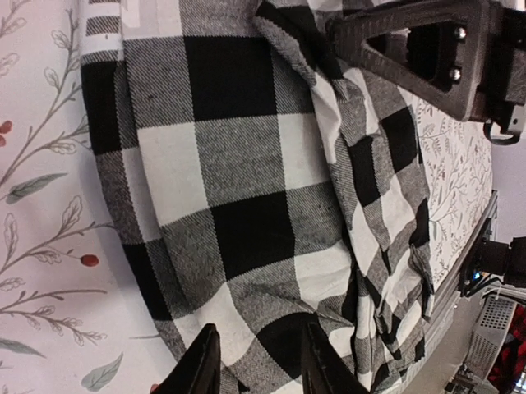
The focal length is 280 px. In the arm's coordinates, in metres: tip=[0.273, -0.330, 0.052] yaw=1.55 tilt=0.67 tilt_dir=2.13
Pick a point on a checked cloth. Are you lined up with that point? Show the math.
Checked cloth: pixel (260, 166)
Spot straight below the gripper: (227, 305)
Error right in the picture ≈ 0.020 m
Error up in the picture ≈ 0.061 m
Picture right, in the arm's axes = (cos(yaw), sin(yaw)) = (cos(1.55), sin(1.55)) = (0.021, 1.000)
Picture up, in the arm's axes = (-sin(yaw), cos(yaw)) = (-1.000, 0.021)
Move = error right × picture right + error up × picture up = 0.020 × (0.021, 1.000) + 0.061 × (-1.000, 0.021) = (-0.061, 0.021) m
New position = tip + move = (0.273, -0.330) + (-0.061, 0.021) = (0.212, -0.309) m
Length of the move = √((-0.061)² + 0.021²) = 0.065 m
Lined up (within 0.02 m)? 0.065 ≥ 0.02, so no
